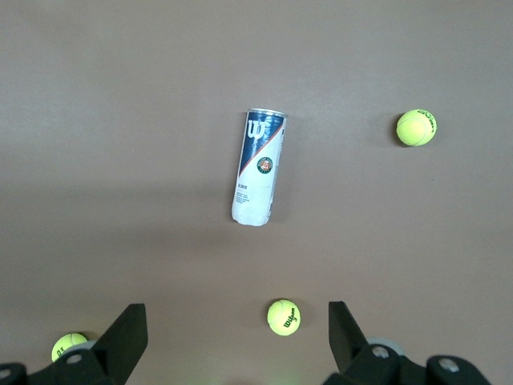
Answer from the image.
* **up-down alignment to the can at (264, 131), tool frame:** up by 0.123 m
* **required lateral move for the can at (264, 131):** right
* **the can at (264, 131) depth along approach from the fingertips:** 0.397 m
